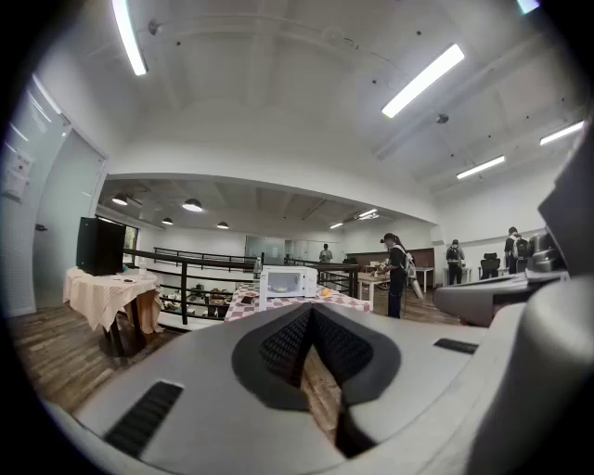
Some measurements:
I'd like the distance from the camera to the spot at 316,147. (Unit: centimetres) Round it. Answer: 226
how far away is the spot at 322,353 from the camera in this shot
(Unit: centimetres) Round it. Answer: 8
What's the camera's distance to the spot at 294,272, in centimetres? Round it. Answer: 118
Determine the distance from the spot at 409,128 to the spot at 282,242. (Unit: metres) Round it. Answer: 5.20
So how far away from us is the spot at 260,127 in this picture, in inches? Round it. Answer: 76
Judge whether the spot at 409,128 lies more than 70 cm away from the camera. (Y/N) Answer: Y
